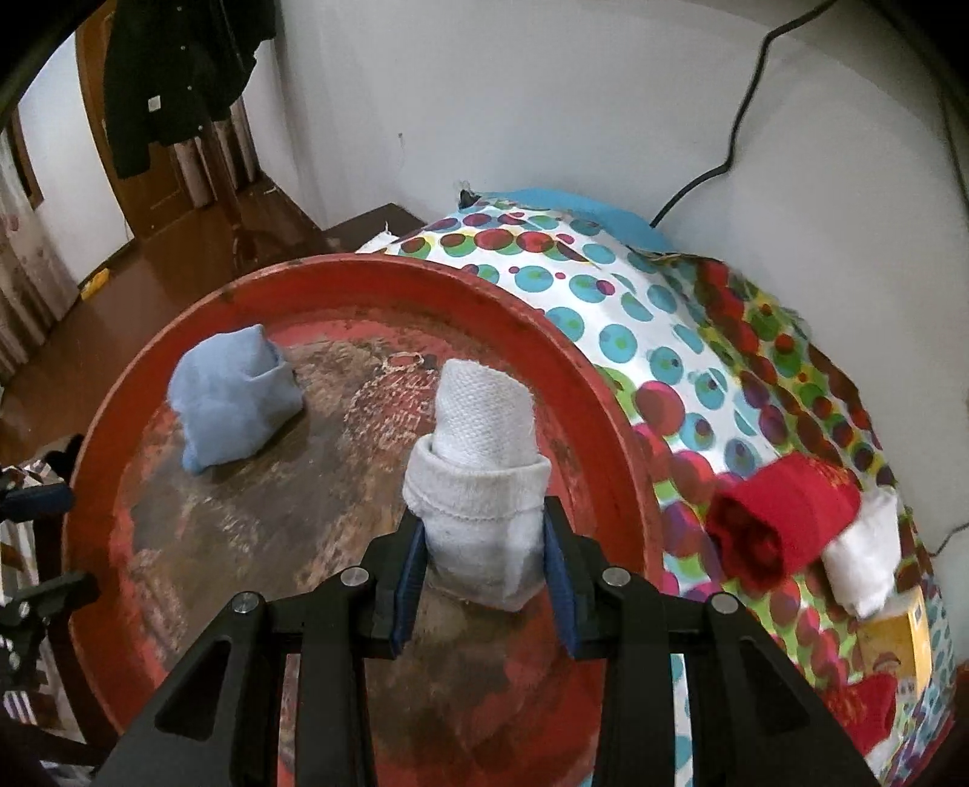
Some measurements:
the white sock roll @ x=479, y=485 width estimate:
4.1 cm
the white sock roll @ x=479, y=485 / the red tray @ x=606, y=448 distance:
8.1 cm
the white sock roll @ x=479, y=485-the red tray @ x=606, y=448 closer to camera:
The white sock roll
